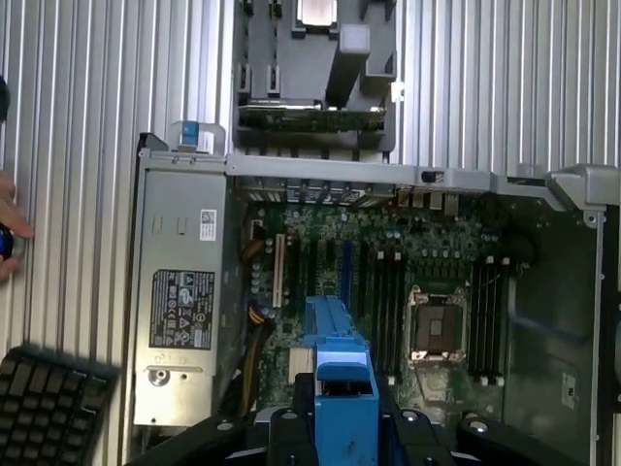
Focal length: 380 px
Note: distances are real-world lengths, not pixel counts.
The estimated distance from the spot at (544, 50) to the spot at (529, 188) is 289 mm.
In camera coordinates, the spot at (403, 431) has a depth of 92 mm.
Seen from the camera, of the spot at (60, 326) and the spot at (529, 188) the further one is the spot at (60, 326).
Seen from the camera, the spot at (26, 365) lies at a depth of 437 mm.
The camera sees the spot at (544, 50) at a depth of 508 mm.
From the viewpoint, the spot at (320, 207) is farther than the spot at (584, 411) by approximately 120 mm.
